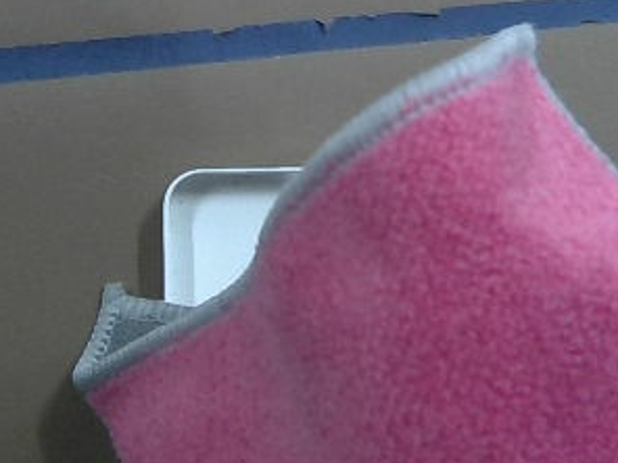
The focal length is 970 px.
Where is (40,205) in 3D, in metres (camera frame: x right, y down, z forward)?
(-0.074, -0.007, 0.274)

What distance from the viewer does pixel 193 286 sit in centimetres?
28.3

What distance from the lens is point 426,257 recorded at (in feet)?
0.476

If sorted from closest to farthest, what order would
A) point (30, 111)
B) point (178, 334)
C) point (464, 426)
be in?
1. point (464, 426)
2. point (178, 334)
3. point (30, 111)

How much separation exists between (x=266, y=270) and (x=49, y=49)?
0.138 metres

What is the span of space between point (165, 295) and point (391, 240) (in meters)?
0.145

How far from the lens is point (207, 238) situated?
28.3 cm

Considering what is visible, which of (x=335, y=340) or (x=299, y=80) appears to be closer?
(x=335, y=340)

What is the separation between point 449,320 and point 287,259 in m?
0.030

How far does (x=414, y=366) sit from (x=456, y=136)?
0.115ft

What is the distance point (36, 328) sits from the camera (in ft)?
0.905

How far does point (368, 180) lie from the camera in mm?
148

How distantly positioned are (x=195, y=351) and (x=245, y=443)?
0.064 ft

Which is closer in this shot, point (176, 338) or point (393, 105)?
point (393, 105)

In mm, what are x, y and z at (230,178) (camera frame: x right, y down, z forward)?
(-23, -16, 283)

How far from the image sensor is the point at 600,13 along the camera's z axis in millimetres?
306

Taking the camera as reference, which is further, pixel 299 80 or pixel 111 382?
pixel 299 80

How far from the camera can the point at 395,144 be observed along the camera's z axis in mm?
145

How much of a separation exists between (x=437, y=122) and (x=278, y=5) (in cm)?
15.1

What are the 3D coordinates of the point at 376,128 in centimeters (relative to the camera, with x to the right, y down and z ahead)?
(1.0, -1.6, 14.7)

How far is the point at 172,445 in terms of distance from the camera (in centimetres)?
18.4

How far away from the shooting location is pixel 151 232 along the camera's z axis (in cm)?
28.1

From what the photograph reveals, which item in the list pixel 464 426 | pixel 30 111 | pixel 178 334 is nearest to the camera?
pixel 464 426
